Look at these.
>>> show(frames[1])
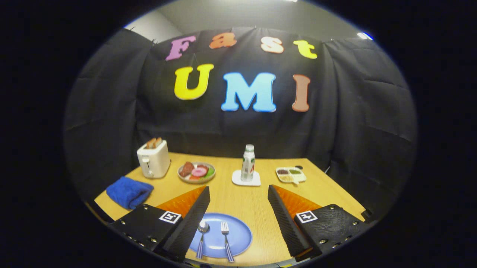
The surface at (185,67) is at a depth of 0.621 m.
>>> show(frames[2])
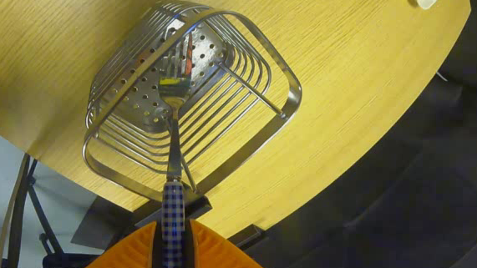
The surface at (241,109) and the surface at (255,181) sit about 0.117 m from each other.
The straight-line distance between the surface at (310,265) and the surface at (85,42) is 0.636 m.
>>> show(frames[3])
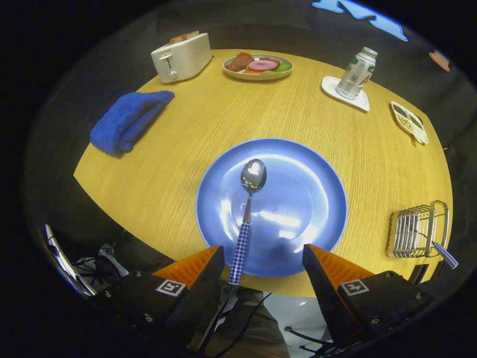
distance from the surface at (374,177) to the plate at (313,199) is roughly 0.147 m
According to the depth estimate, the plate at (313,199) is 0.214 m from the camera.
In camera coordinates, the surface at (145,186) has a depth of 0.263 m.
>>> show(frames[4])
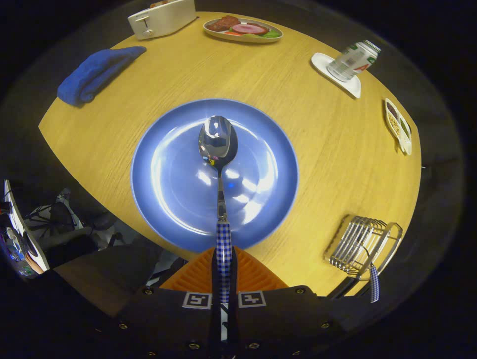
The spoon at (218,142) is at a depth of 0.167 m.
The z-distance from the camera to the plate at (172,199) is 0.195 m.
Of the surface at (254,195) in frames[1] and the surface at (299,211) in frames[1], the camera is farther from the surface at (254,195) in frames[1].
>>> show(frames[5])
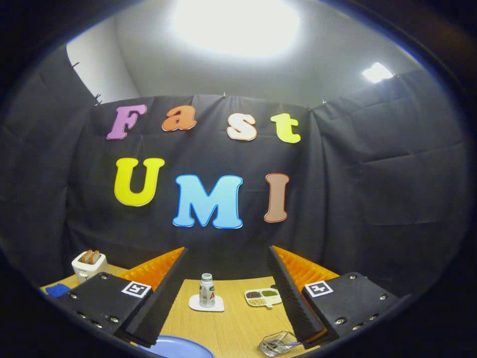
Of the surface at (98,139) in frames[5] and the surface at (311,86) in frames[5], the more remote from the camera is the surface at (311,86) in frames[5].
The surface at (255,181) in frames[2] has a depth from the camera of 0.330 m.
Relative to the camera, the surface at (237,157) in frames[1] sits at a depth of 0.819 m.
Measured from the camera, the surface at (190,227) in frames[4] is 0.195 m away.
